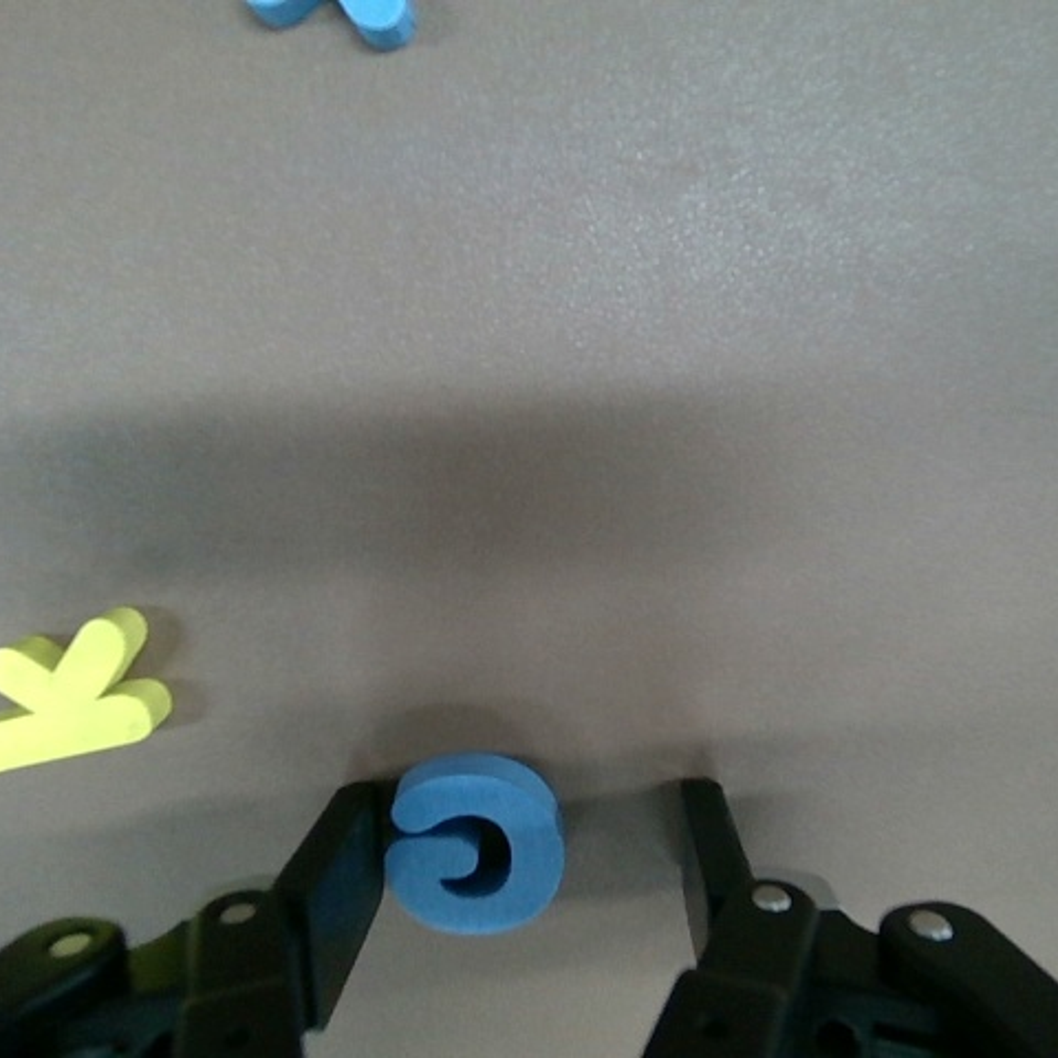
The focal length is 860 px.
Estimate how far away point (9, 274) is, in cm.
13.1
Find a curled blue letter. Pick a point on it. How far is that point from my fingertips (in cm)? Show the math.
Where the fingertips would meet: pixel (530, 843), depth ≈ 16.4 cm
Curled blue letter: pixel (474, 840), depth ≈ 15.0 cm
Ahead = object depth - fingertip depth = 15.0 - 16.4 = -1.4 cm
Right of the fingertips ≈ -0.9 cm
Down from the fingertips ≈ -0.5 cm
Straight-line distance = √(ahead² + right² + down²) = √((-1.4)² + (-0.9)² + (-0.5)²) = 1.7 cm
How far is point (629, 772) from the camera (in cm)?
15.0
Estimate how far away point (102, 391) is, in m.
0.135
